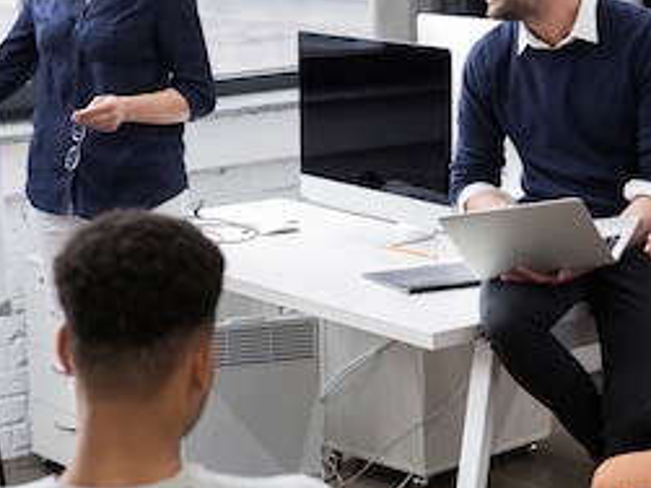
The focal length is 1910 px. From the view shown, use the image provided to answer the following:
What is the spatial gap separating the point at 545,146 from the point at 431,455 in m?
0.98

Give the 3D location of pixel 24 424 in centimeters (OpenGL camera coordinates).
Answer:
(-76, -46, -481)

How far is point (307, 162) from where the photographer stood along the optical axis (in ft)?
13.7

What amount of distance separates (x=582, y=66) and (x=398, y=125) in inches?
16.0

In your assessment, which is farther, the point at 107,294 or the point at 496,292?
the point at 496,292

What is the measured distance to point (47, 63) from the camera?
4.03m

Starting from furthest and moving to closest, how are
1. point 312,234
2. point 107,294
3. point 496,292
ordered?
1. point 312,234
2. point 496,292
3. point 107,294

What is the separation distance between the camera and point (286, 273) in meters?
3.82

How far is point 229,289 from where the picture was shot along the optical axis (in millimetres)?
3894

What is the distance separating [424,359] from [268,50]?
133 centimetres

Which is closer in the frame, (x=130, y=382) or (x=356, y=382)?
(x=130, y=382)

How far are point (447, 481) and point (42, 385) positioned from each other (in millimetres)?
1014

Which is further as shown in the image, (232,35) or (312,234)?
(232,35)

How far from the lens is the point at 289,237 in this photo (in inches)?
164

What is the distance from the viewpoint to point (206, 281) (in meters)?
1.77

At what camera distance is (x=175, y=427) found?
177 cm

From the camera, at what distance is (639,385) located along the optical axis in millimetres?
3602

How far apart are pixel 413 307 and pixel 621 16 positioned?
73 centimetres

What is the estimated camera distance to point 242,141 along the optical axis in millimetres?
5029

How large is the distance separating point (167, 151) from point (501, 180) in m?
0.72

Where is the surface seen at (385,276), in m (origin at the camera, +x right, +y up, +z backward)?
(0.12, -0.06, -3.76)

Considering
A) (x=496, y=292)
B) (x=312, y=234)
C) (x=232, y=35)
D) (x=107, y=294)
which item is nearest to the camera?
(x=107, y=294)

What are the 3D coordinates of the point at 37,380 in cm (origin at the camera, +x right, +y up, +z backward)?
(-71, -34, -470)
